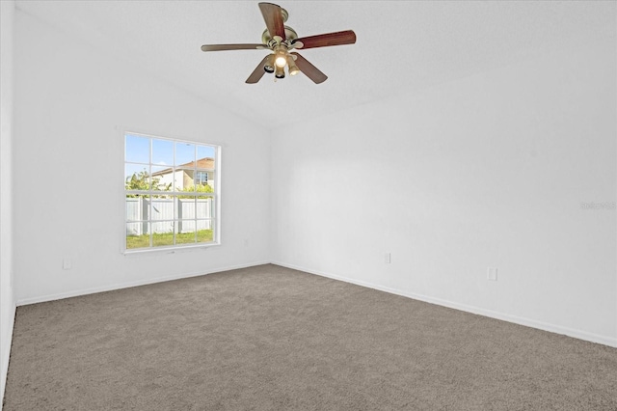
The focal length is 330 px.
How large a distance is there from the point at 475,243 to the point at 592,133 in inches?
54.0

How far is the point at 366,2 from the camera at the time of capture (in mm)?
2697

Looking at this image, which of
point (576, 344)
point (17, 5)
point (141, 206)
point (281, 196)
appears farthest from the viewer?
point (281, 196)

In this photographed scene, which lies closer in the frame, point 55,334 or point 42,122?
point 55,334

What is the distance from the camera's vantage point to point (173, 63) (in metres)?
4.22

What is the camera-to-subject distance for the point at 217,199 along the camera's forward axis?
5.38 metres

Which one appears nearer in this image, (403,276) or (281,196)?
(403,276)

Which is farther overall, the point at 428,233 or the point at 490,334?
the point at 428,233

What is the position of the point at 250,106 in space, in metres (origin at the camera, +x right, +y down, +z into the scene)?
(-0.91, -1.53, 5.16)

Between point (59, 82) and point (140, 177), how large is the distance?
1.54 metres

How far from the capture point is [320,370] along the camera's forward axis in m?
2.24

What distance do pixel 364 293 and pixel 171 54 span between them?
12.3 feet

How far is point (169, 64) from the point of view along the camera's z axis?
4258 mm

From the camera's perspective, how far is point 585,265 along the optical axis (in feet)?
9.27

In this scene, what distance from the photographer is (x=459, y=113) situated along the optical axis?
360 cm

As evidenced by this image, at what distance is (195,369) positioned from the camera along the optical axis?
2252 mm

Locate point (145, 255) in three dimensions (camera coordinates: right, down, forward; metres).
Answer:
(-2.22, 0.68, 4.52)

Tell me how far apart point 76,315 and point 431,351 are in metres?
3.32

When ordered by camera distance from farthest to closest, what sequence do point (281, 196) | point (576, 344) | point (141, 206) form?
point (281, 196)
point (141, 206)
point (576, 344)

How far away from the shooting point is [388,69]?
3607 millimetres

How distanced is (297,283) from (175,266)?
1.81 m

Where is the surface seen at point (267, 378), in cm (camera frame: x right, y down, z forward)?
(-26, 111, 214)

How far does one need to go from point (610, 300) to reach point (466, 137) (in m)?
1.89
